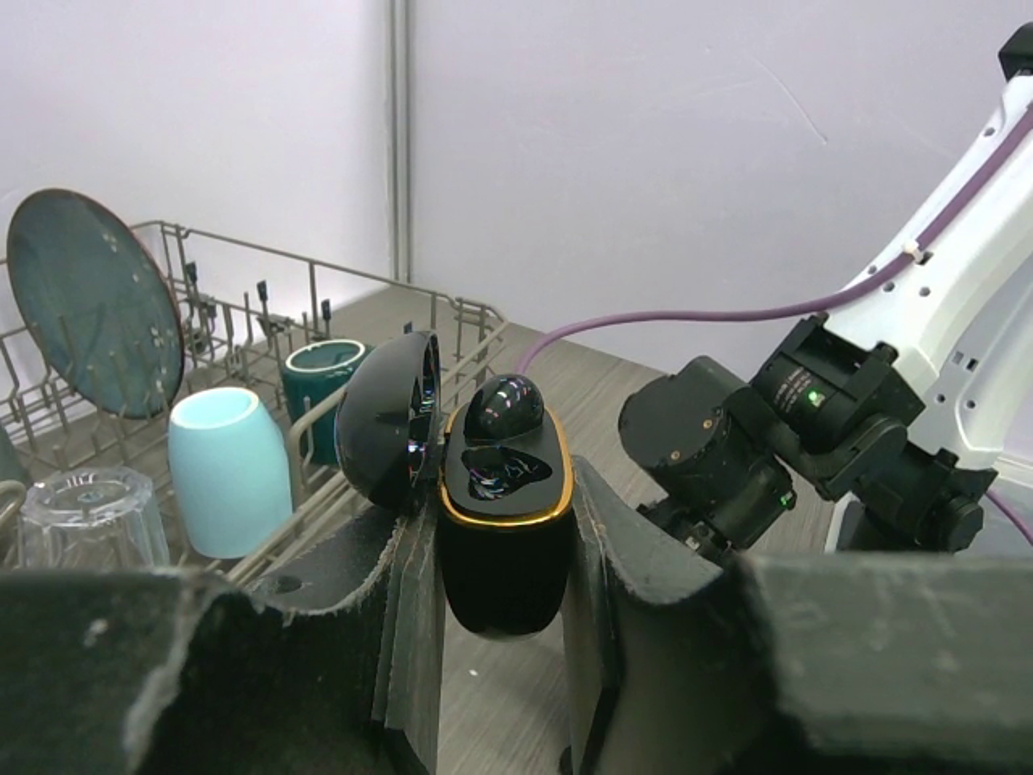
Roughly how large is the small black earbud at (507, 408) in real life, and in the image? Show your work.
True size ≈ 1.5 cm
Edges: (468, 408), (543, 408)
Size in the image = 543 - 468 = 75 px
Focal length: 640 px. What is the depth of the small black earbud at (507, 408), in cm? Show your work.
Distance from the camera = focal length × true size / size in the image = 640 × 1.5 / 75 = 12.8 cm
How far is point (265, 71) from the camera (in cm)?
75.5
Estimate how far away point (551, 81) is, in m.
0.807
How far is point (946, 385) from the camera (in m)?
0.427
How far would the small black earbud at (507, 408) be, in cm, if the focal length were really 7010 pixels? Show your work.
Distance from the camera = focal length × true size / size in the image = 7010 × 1.5 / 75 = 140.2 cm
